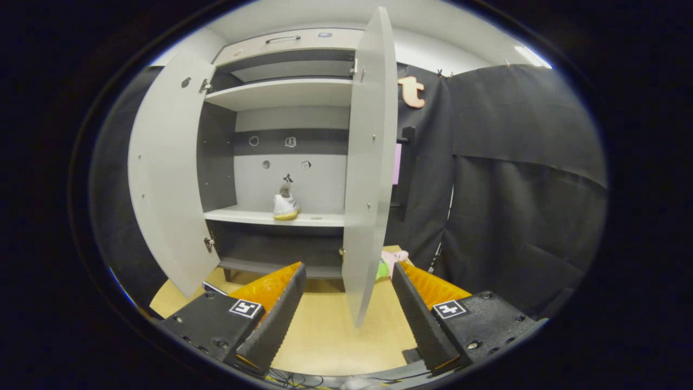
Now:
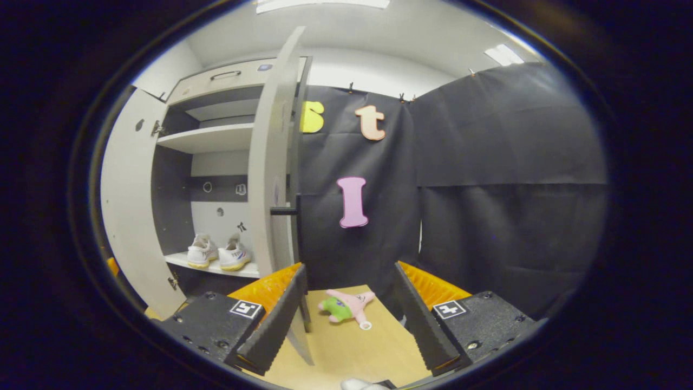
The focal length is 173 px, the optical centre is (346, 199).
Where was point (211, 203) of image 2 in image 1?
[257, 157]
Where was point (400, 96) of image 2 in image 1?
[438, 72]
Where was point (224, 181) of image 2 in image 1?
[271, 135]
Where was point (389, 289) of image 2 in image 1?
[416, 252]
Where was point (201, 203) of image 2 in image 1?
[245, 157]
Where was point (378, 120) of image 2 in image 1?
[418, 90]
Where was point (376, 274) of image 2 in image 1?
[406, 236]
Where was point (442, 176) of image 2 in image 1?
[476, 148]
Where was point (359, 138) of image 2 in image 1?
[401, 104]
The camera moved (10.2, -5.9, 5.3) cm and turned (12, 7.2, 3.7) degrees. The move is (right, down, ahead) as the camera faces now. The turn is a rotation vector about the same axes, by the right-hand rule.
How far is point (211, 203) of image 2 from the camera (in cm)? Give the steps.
In image 1: (257, 157)
Lens distortion: too large to triangulate
Depth: about 60.7 cm
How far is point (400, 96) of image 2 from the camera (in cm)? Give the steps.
In image 1: (438, 72)
Lens distortion: too large to triangulate
Depth: about 92.6 cm
